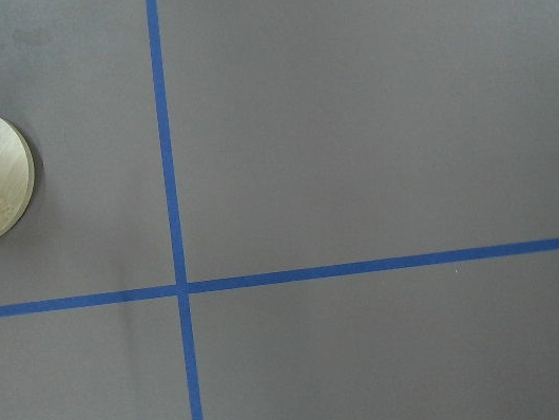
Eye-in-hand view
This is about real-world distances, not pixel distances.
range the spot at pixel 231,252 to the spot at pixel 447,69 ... 25.4 cm
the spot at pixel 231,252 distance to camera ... 44.6 cm
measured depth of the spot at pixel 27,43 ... 47.6 cm
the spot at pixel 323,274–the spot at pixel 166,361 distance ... 16.2 cm
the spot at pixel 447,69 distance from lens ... 43.6 cm
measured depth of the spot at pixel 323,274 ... 43.6 cm
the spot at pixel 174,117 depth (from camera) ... 45.8 cm
